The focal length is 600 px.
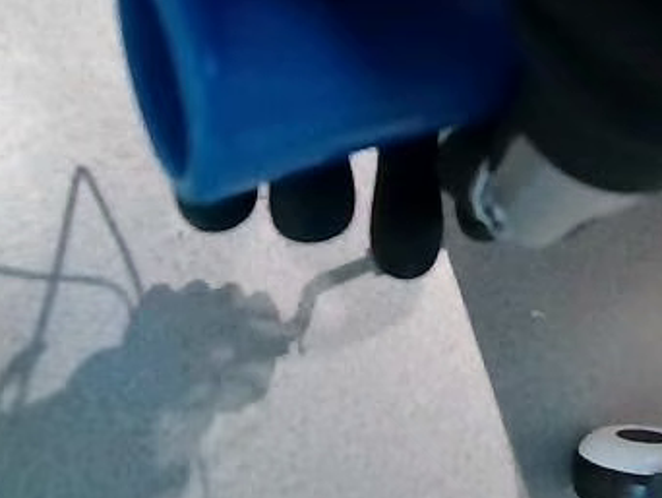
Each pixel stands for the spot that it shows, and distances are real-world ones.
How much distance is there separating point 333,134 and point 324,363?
1.147ft

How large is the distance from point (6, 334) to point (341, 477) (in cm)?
22.9

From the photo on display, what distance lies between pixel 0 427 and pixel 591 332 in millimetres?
452

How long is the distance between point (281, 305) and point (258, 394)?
0.062 metres

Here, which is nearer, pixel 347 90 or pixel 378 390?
pixel 347 90

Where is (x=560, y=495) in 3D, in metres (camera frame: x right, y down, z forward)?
(0.195, 0.210, 0.493)

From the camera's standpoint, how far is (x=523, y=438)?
48.5 cm

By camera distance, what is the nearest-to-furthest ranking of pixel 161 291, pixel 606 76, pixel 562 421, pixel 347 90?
pixel 606 76, pixel 347 90, pixel 161 291, pixel 562 421

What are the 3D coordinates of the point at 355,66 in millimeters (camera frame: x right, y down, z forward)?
(4, -27, 91)

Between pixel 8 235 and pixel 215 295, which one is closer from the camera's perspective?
pixel 8 235

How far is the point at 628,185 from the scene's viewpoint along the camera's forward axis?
84 millimetres

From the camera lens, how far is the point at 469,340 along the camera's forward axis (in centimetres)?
47.6

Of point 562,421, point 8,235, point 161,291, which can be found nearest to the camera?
point 8,235

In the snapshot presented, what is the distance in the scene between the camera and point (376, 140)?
0.098 m

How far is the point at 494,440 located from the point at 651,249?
0.845 ft

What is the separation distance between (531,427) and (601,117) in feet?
1.531

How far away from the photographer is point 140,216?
0.394 meters

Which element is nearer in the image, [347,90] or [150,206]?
[347,90]

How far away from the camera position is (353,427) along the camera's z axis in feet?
1.418

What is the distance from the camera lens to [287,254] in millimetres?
428

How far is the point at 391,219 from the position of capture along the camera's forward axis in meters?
0.133

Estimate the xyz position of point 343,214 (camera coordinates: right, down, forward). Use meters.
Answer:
(0.003, -0.008, 0.139)

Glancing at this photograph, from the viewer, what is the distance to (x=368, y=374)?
440 mm
